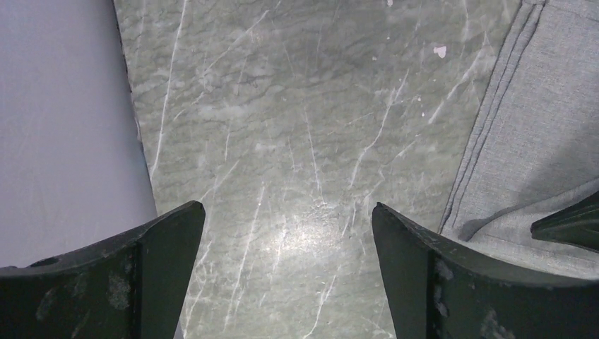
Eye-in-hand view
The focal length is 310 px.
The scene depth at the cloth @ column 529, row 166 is 0.31 m.
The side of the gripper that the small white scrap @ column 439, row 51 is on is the right.
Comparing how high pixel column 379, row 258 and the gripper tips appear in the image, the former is lower.
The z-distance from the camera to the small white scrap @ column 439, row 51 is 0.29 m.
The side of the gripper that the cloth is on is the right.
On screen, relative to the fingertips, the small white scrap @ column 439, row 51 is higher.
